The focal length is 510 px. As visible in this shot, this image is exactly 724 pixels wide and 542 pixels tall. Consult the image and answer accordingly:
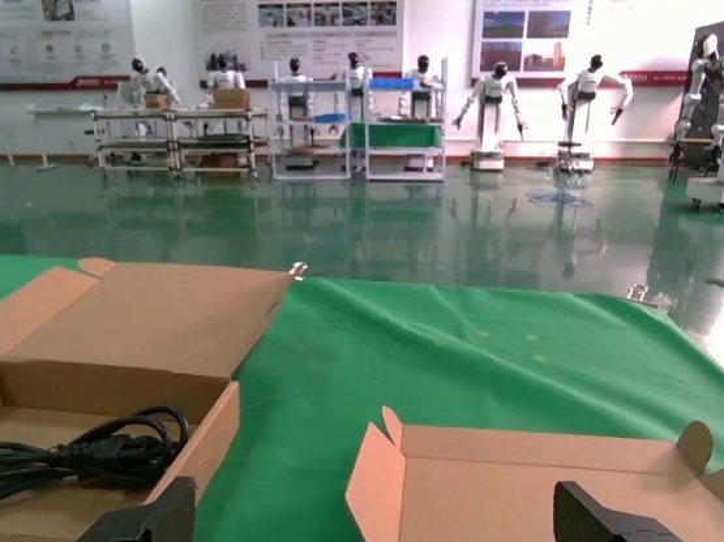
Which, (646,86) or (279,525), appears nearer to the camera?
(279,525)

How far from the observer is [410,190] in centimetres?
493.8

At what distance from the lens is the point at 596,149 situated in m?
5.672

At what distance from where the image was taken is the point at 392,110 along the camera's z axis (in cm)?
522.8

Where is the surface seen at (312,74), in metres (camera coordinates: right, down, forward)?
(-0.552, -2.177, 5.711)

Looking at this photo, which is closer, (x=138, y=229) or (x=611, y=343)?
(x=611, y=343)

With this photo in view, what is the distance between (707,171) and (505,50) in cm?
235.8

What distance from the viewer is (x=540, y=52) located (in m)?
5.425

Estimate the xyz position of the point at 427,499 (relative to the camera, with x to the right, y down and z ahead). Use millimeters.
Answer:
(50, 178, 391)

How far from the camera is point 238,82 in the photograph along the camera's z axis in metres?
5.325

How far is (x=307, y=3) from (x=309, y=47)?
0.442m

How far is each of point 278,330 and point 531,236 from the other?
10.971 feet

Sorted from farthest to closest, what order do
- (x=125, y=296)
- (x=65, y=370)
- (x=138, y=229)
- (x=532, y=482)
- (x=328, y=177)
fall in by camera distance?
(x=328, y=177) > (x=138, y=229) > (x=125, y=296) > (x=65, y=370) > (x=532, y=482)

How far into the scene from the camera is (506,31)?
5403 mm

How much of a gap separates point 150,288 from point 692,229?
4314 millimetres

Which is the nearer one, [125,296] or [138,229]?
[125,296]

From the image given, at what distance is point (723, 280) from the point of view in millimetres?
2955

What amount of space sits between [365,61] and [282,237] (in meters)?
2.888

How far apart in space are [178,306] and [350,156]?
4.956 meters

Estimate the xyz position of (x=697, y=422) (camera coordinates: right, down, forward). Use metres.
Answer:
(0.285, 0.129, 0.429)

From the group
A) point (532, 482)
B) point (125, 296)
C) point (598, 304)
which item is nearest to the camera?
point (532, 482)

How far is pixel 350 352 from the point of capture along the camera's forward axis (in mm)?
599

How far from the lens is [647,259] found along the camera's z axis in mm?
3282
